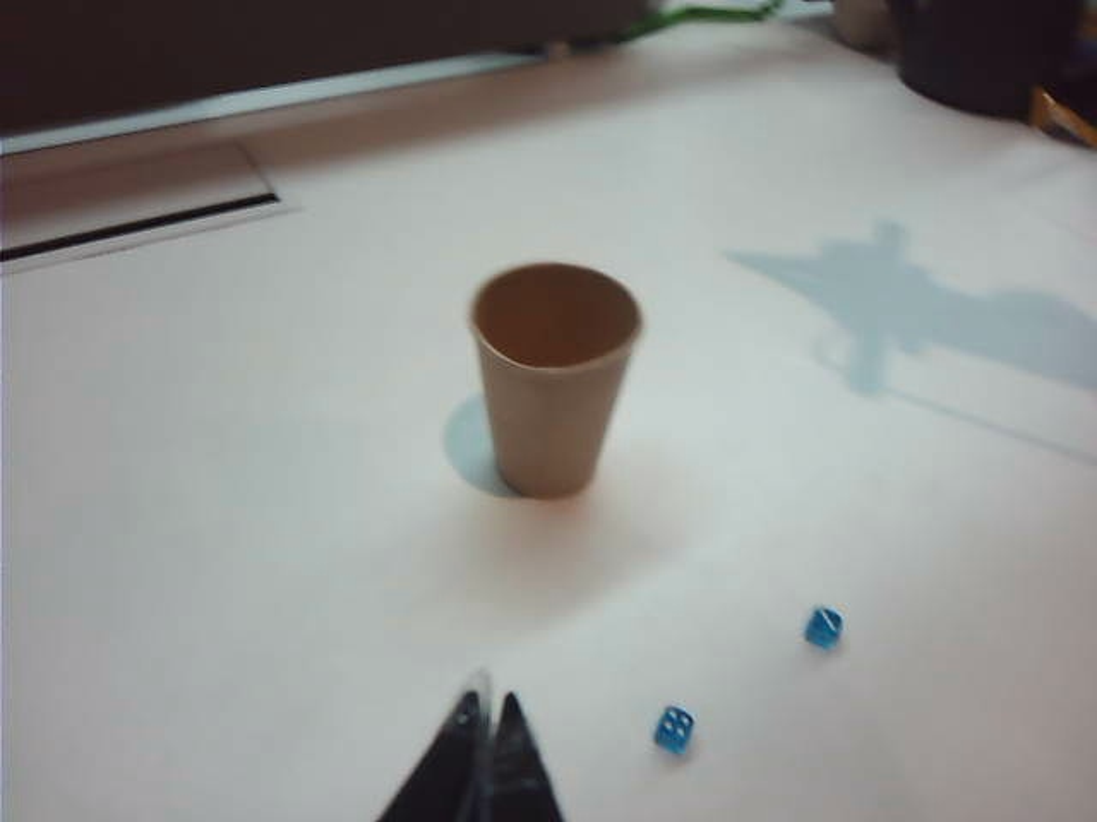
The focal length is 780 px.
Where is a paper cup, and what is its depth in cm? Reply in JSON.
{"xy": [554, 324], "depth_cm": 36.2}
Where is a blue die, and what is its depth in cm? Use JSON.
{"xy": [676, 723], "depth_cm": 28.8}
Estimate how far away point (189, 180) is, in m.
0.541
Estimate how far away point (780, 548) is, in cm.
36.2
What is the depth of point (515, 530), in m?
0.357
